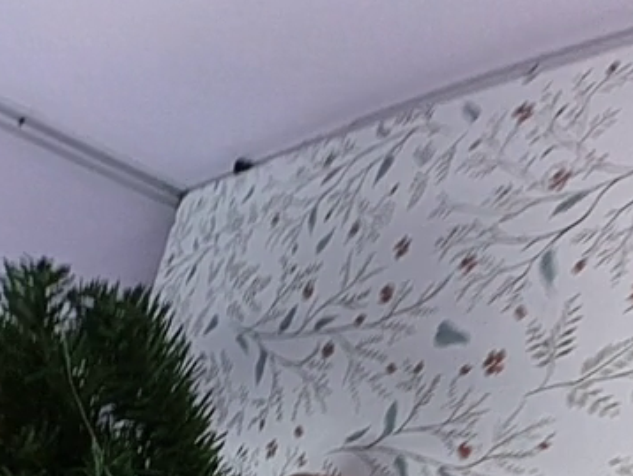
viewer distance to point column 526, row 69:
46 cm.
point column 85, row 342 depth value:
28 cm.
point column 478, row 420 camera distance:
36 cm.
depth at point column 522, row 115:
44 cm.
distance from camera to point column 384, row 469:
41 cm.
